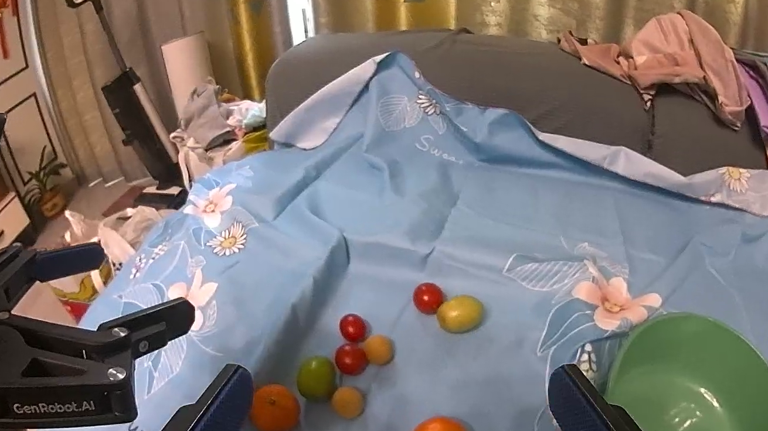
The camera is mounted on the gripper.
The real width of the green fruit located at (317,372) is roughly 3.4 centimeters.
From the viewpoint of this photo, the green bowl located at (692,380) is 25.2 centimeters away.
The estimated depth of the green fruit located at (317,372) from the camera is 28.7 centimeters.
